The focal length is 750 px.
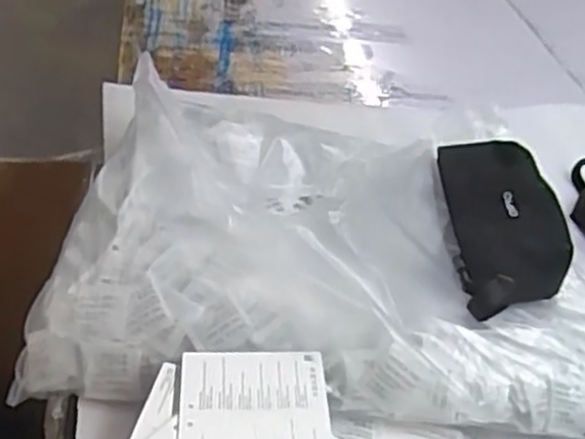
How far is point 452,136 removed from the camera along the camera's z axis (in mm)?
727

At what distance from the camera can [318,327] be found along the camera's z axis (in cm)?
50.2

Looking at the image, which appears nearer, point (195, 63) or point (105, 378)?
point (105, 378)

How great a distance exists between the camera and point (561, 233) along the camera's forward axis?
58.2 cm

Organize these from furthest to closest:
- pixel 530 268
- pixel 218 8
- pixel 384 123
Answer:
pixel 218 8 → pixel 384 123 → pixel 530 268

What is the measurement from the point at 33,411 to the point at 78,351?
650 millimetres

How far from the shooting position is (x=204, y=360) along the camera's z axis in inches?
18.93

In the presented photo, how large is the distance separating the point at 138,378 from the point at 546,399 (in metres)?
0.28

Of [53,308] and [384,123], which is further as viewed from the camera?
[384,123]

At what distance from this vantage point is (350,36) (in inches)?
42.57

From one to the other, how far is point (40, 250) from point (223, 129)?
1.383 feet

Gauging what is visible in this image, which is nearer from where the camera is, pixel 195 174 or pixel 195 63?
pixel 195 174

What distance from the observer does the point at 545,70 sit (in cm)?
111.3

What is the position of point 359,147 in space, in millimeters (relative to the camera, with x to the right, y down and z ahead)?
(64, -69, 719)

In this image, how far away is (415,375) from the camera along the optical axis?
48.9cm

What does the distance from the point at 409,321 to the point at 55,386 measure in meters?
0.24

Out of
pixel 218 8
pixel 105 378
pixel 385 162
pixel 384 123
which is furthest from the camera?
pixel 218 8

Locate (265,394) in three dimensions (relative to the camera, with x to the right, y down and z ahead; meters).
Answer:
(-0.016, 0.108, 0.461)

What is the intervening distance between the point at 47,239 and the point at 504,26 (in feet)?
2.31

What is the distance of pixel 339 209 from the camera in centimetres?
52.9

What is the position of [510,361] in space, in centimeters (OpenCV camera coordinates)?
(15.3, 10.0, 51.6)

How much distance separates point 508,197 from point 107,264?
0.34 meters

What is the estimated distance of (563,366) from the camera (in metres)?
0.52
